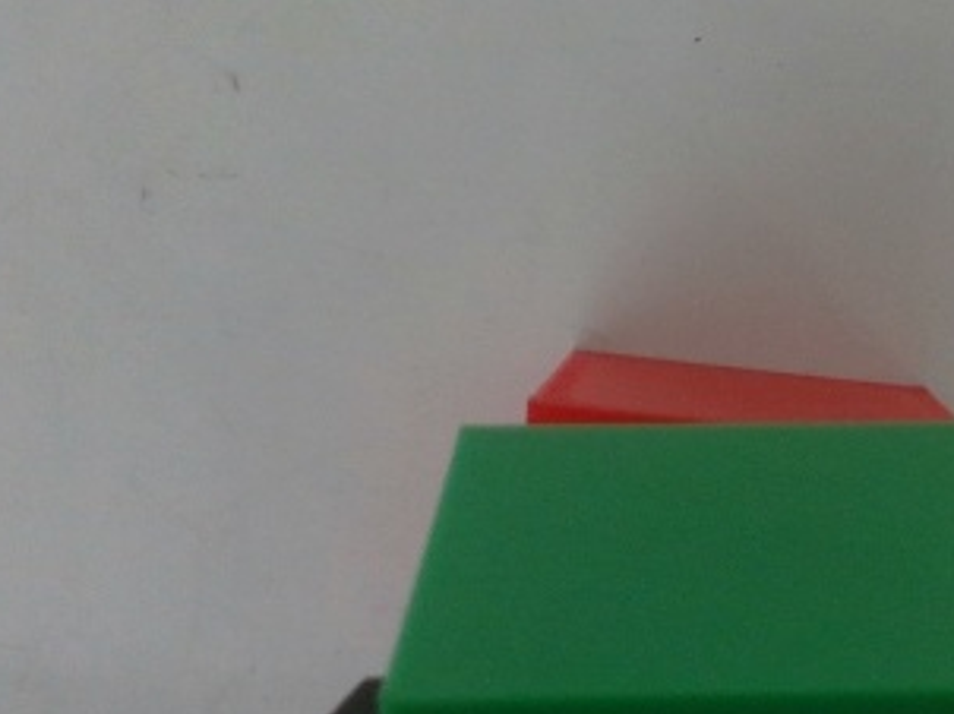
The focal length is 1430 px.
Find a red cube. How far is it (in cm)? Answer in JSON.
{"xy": [731, 390], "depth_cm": 19.6}
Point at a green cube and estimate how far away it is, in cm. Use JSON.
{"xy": [759, 699], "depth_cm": 9.6}
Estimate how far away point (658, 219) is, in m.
0.197
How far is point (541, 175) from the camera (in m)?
0.197
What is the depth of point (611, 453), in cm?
13.8
